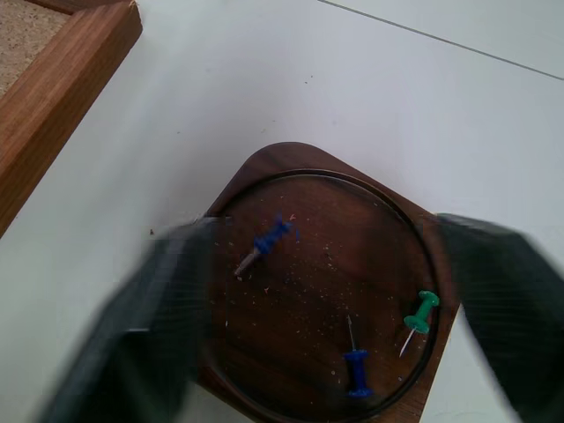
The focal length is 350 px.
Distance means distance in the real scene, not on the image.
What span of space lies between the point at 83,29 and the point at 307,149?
0.360ft

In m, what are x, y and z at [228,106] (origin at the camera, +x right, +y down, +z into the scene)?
(-0.022, -0.047, 0.156)

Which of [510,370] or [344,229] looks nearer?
[510,370]

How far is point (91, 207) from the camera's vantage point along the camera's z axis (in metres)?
0.12

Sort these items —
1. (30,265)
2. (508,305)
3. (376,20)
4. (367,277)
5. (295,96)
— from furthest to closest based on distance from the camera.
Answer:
1. (376,20)
2. (295,96)
3. (367,277)
4. (30,265)
5. (508,305)

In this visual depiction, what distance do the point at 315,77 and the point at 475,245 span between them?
0.12 metres

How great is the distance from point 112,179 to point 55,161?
22 mm

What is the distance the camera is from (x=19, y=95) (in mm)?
130

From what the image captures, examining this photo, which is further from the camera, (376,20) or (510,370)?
(376,20)

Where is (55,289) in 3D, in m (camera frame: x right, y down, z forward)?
(-0.071, 0.025, 0.110)

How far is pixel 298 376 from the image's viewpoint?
114 mm

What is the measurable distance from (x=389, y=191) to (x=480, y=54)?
0.12m

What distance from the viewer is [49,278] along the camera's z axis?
11.2 centimetres

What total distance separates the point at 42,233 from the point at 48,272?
0.01m

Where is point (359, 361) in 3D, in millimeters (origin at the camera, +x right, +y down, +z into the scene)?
(29, 52, 119)

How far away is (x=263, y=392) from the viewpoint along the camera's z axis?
0.11 meters

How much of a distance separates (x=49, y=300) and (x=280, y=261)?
7.7cm

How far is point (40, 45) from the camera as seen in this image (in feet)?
0.47

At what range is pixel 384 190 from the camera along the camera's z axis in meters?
0.15

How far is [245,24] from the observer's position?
17.9cm

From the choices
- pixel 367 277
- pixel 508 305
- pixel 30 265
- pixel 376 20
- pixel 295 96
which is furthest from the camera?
pixel 376 20

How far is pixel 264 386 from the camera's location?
11.1 centimetres

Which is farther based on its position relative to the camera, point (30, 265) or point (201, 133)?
point (201, 133)
